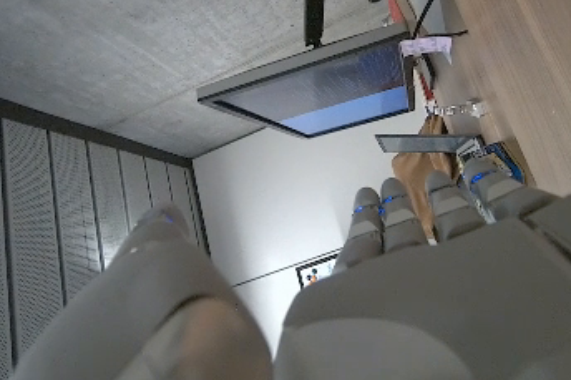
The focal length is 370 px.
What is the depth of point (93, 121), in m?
1.834
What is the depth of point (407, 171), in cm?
178.7
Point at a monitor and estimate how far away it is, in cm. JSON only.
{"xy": [283, 88], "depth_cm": 67.0}
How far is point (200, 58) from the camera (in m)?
1.649
